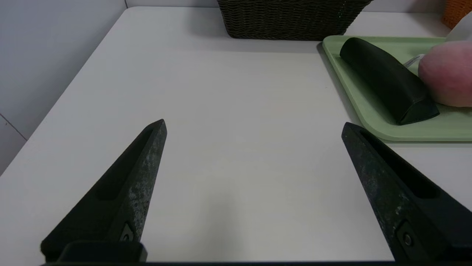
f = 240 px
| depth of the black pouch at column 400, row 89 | 30.9 centimeters |
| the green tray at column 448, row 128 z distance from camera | 31.1 centimeters |
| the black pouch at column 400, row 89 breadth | 5.8 centimeters |
